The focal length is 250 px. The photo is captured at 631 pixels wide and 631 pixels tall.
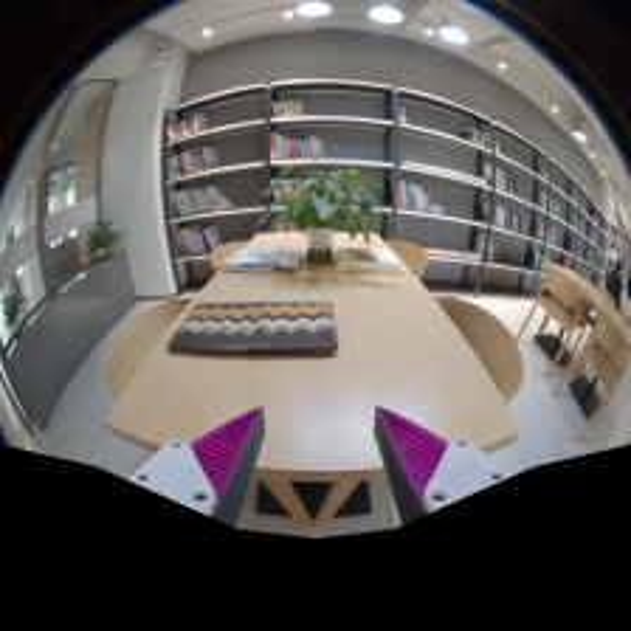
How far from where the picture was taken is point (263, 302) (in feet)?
1.918

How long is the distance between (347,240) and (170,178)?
1946mm

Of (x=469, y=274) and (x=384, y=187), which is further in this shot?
(x=469, y=274)

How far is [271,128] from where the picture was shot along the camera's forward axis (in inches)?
64.81

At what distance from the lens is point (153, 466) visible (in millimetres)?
70

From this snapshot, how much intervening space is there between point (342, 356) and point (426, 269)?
2.430 meters

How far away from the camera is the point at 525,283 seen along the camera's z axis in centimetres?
243.5

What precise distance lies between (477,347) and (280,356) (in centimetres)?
55.0

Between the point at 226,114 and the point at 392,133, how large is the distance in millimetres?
1596

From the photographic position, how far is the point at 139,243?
1981 mm

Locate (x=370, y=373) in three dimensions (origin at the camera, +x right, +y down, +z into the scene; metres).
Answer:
(0.091, 0.098, 0.399)

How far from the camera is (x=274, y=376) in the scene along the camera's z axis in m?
0.394

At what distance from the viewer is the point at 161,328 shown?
66.7 centimetres

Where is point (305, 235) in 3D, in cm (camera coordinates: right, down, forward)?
(-5.6, -42.9, 128.4)

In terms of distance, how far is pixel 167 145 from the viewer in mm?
1571

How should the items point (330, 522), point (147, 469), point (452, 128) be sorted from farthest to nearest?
1. point (452, 128)
2. point (330, 522)
3. point (147, 469)

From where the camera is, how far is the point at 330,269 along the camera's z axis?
2.711ft

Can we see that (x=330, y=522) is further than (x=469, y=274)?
No

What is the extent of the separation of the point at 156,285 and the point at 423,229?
9.510ft

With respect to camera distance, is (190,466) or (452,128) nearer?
(190,466)

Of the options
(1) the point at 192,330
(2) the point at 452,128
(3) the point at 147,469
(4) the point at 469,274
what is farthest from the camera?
(4) the point at 469,274

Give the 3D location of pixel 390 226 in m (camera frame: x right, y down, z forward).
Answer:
(0.683, -0.811, 2.106)

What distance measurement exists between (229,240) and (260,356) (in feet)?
7.417
